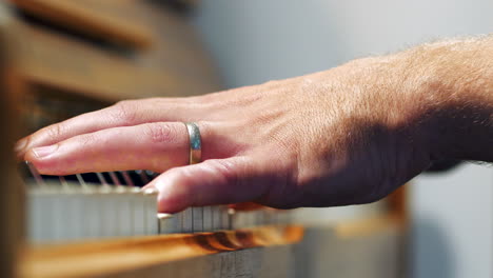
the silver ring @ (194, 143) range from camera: 42cm
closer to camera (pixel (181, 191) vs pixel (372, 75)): pixel (181, 191)
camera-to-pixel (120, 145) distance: 40cm
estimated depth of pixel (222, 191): 38cm
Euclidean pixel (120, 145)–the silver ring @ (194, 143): 4cm
